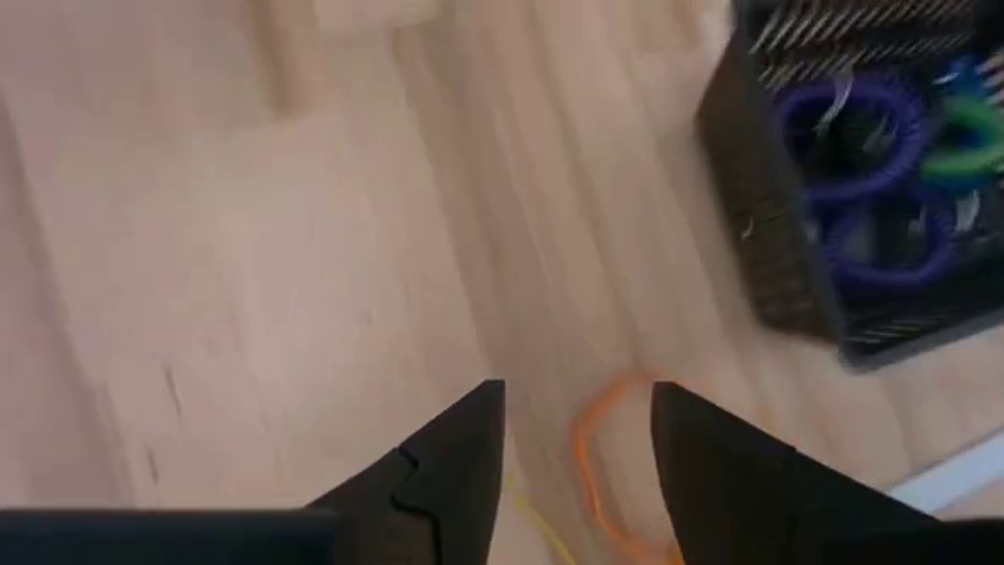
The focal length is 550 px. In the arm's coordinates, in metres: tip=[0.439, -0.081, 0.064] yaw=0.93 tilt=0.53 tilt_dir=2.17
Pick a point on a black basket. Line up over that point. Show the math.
Black basket: pixel (802, 39)
Where the gripper would land: (527, 393)
Error right in the image: about 0.084 m
Error up in the image: about 0.114 m
Image right, in the arm's axes = (cos(yaw), sin(yaw)) = (cos(0.93), sin(0.93)) = (0.598, 0.802)
Image up, in the arm's axes = (-sin(yaw), cos(yaw)) = (-0.802, 0.598)
Move = error right * image right + error up * image up = 0.084 * (0.598, 0.802) + 0.114 * (-0.802, 0.598) = (-0.041, 0.136) m
Goal = tip + move = (0.439, -0.081) + (-0.041, 0.136) = (0.398, 0.055) m
Distance to move = sqrt((-0.041)^2 + 0.136^2) = 0.142 m
Lined up before moving (within 0.02 m)? 0.142 >= 0.02, so no
